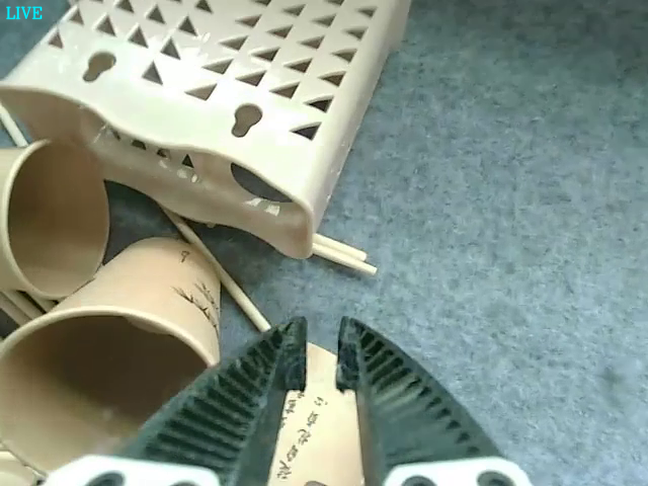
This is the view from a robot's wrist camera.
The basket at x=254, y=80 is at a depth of 0.204 metres.
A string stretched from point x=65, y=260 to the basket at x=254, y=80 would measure 0.133 metres.
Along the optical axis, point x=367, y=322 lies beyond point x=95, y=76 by 0.041 metres.
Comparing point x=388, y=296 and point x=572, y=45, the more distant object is point x=572, y=45.
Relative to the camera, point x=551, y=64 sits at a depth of 0.306 metres.
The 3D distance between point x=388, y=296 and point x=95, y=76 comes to 0.175 metres.
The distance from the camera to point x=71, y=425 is 0.171 metres.
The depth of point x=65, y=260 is 0.232 metres.
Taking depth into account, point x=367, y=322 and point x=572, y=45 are 0.240 metres apart.
